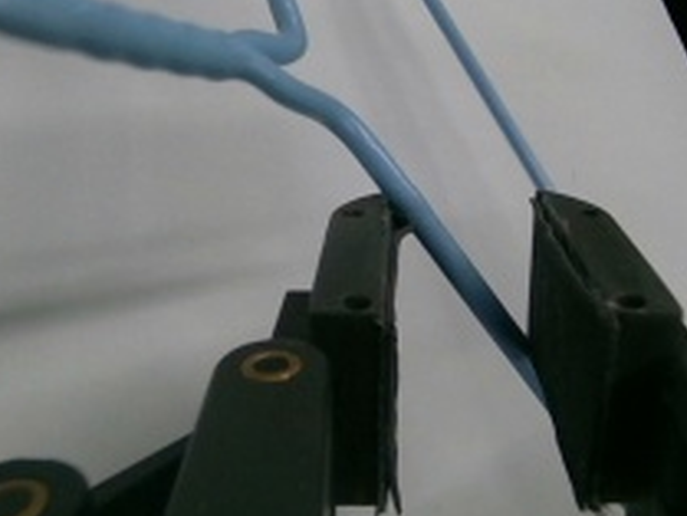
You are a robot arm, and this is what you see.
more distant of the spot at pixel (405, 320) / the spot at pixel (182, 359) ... the spot at pixel (405, 320)
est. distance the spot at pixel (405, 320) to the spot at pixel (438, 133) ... 6.3 cm
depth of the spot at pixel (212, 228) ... 14.2 cm
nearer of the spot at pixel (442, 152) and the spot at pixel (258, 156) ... the spot at pixel (258, 156)
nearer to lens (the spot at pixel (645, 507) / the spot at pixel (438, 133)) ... the spot at pixel (645, 507)
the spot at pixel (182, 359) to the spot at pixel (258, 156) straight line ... 5.0 cm
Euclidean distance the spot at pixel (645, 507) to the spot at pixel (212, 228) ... 9.2 cm
